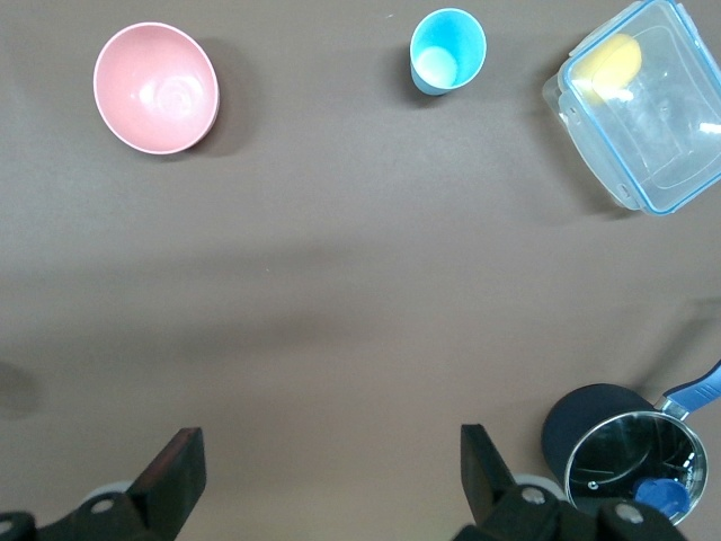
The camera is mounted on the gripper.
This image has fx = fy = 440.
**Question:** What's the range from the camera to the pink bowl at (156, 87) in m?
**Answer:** 0.503

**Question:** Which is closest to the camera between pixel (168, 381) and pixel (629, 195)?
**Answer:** pixel (629, 195)

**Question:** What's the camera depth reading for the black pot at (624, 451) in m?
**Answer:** 0.571

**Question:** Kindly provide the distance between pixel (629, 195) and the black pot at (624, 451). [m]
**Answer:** 0.339

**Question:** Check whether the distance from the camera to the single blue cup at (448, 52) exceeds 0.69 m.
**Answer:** no

